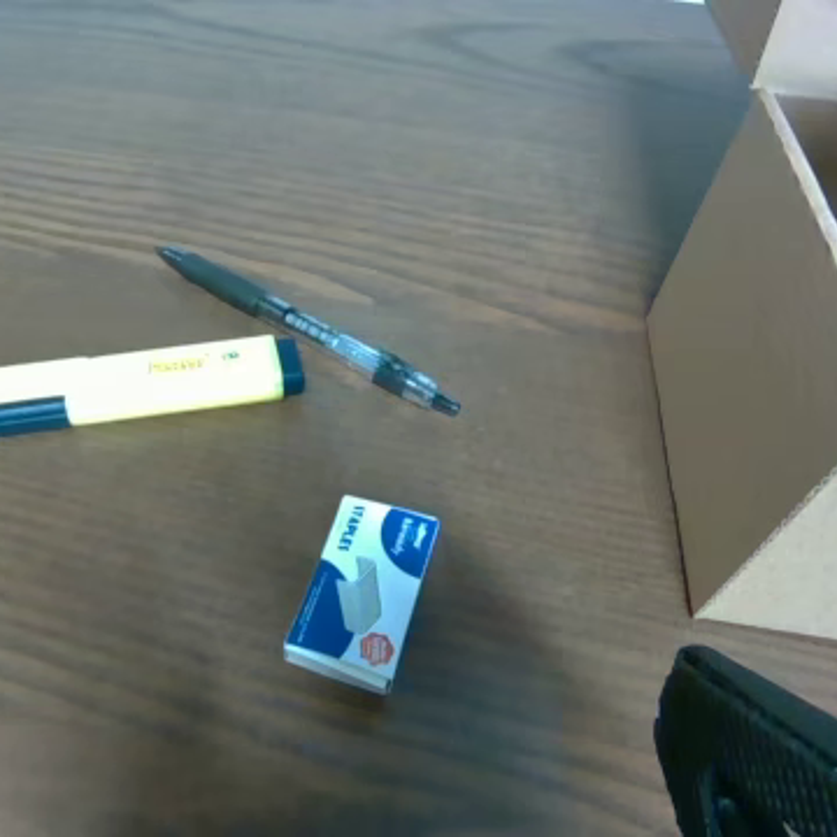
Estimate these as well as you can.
To line up with the dark blue cap at column 26, row 417, the gripper must shift left.
The left-right offset of the highlighter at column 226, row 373 with respect to the end effector is 2.8cm left.
Horizontally, the pen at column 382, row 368 is offset from the gripper to the right.
